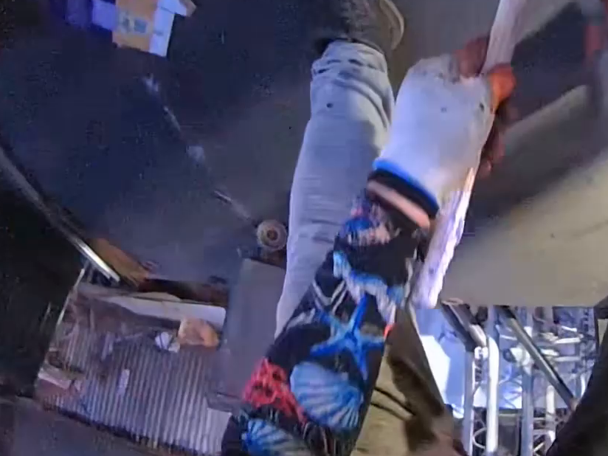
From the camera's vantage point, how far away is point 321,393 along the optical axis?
299 millimetres

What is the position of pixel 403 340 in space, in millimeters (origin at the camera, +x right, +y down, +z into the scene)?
(95, 111, 428)

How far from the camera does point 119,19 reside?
782 millimetres

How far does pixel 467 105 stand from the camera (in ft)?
0.960

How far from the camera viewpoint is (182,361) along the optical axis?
448.2cm

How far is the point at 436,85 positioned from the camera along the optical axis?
1.010 feet

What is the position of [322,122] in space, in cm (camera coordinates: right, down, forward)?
(2.1, -13.1, 55.3)

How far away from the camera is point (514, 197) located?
111.4 cm

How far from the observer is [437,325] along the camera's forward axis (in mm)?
3513

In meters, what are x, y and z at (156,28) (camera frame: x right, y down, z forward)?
(-0.305, -0.377, 0.795)

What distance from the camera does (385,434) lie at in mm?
378

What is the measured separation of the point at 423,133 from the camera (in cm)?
29.6
